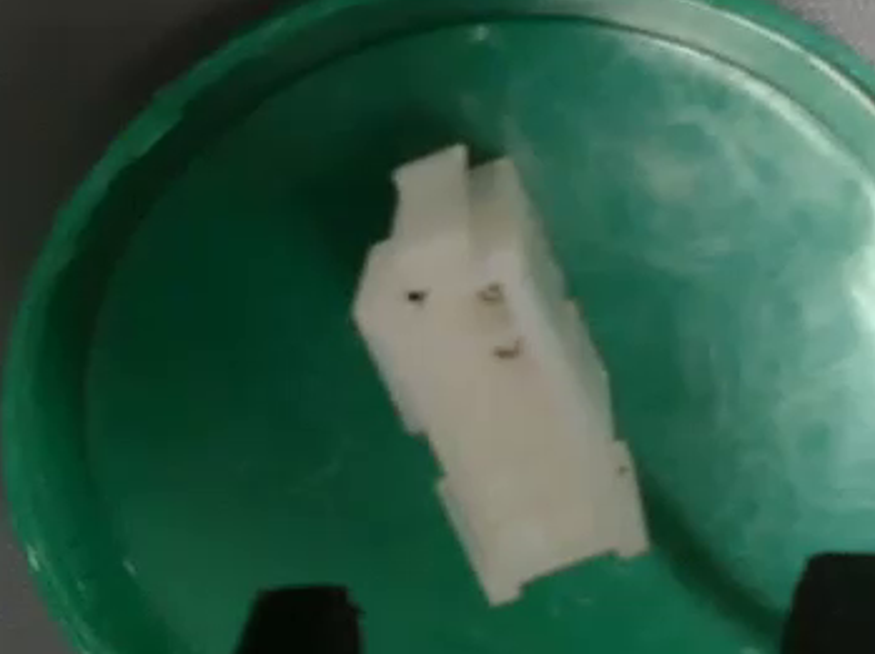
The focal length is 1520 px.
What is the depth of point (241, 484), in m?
0.14
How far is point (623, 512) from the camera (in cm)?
11.4
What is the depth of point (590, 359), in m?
0.12
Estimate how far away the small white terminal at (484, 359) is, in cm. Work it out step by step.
Real size ≈ 3.3 cm
Opposite edges: (401, 166), (573, 564)
Size in pixels = √((573 − 401)² + (564 − 166)²) = 434 px
Depth = focal length × real size ÷ size in pixels = 1520 × 3.3 ÷ 434 = 11.6 cm
